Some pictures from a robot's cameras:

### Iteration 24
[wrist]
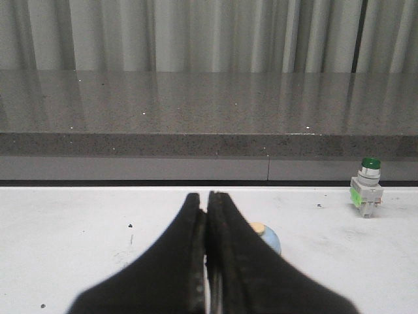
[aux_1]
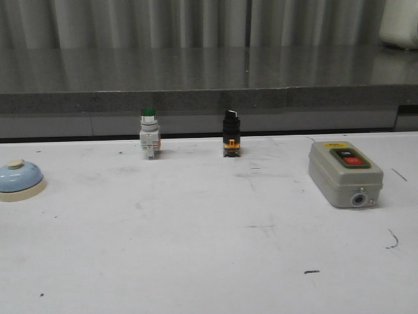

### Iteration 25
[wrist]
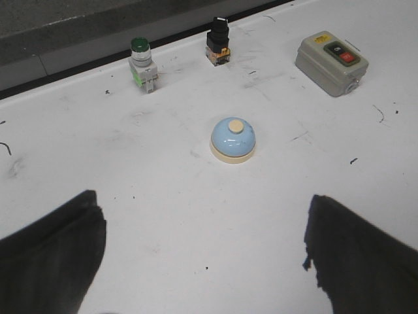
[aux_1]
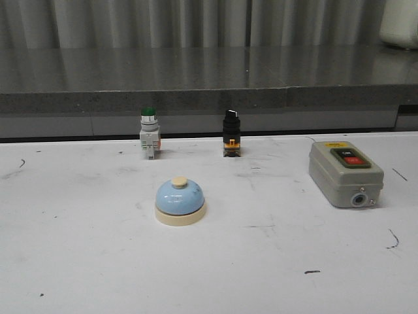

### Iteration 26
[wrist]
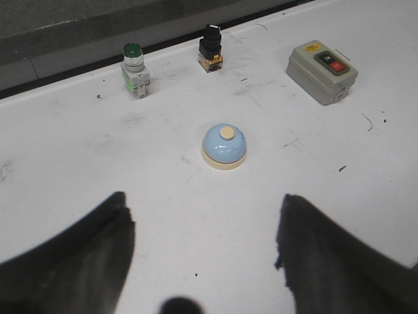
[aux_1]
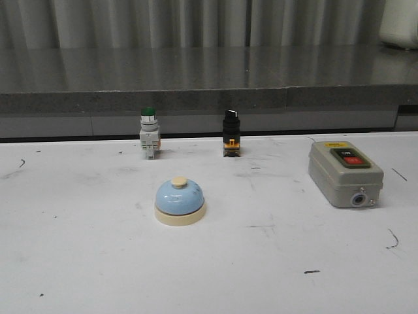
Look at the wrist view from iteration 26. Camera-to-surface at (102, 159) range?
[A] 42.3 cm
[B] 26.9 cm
A
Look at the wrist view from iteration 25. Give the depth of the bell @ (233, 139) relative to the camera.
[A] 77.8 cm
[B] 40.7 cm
B
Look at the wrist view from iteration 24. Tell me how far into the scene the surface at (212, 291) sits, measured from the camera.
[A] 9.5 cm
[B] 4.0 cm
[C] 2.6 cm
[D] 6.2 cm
A
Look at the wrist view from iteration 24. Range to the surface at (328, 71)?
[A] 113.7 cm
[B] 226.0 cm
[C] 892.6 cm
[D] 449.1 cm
A
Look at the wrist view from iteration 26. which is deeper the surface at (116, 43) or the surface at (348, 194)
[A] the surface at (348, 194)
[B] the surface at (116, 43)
B
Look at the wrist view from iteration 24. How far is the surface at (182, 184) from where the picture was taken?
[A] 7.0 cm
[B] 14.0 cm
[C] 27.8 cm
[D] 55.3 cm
D
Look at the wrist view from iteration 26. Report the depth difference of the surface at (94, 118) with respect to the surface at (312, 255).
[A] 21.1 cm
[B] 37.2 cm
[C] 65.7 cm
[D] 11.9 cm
B
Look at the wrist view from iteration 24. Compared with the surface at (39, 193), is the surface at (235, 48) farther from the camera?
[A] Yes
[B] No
A
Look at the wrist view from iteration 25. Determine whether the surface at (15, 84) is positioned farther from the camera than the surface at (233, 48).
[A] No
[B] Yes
A
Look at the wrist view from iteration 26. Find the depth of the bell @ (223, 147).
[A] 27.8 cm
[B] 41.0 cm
B
